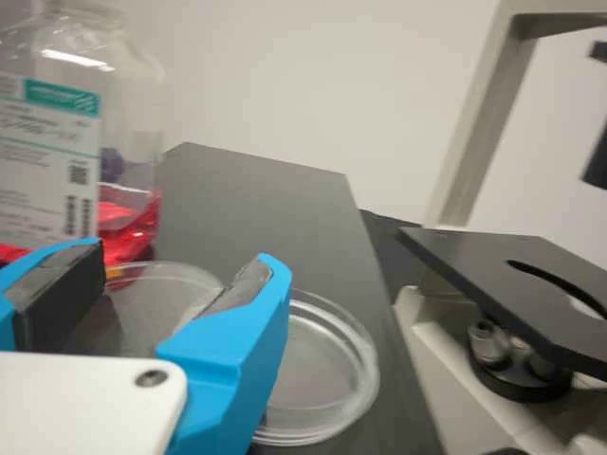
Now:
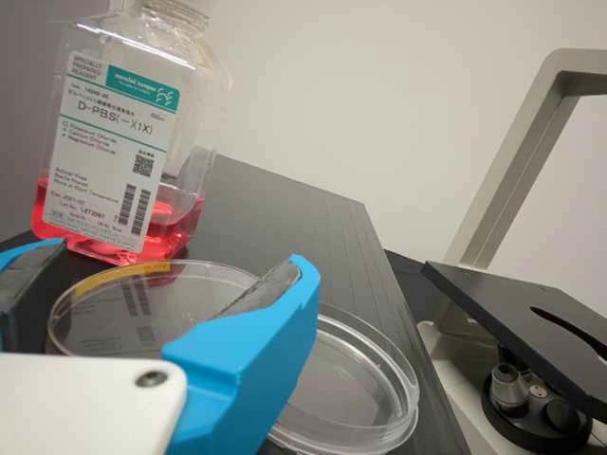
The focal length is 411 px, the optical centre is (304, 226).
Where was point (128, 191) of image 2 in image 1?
[69, 201]
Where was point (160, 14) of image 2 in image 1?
[71, 18]
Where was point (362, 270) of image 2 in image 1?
[332, 250]
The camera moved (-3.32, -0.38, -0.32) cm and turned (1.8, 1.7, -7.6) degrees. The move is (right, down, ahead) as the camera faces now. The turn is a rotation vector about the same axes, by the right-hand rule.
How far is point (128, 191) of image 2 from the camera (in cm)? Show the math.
Match in image 1: (69, 201)
Lens distortion: small
Without the rotation = (69, 201) rotated by (-1.8, -1.7, 7.6) degrees = (58, 181)
Parallax in x = 58 - 128 = -70 px
Pixels from centre = 58 - 304 = -246 px
Depth = (focal length * move right - pixels from centre * move ahead) / parallax = (411 * (-3.32) - (-246) * (-0.32)) / (-70) = (-1364.52 - 78.72) / (-70) = -1443.24 / (-70) = 20.6 cm
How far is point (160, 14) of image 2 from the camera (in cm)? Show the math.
Match in image 1: (71, 18)
Lens distortion: small
Without the rotation = (71, 18) rotated by (-1.8, -1.7, 7.6) degrees = (88, 1)
Parallax in x = 88 - 160 = -72 px
Pixels from centre = 88 - 304 = -216 px
Depth = (focal length * move right - pixels from centre * move ahead) / parallax = (411 * (-3.32) - (-216) * (-0.32)) / (-72) = (-1364.52 - 69.12) / (-72) = -1433.64 / (-72) = 19.9 cm
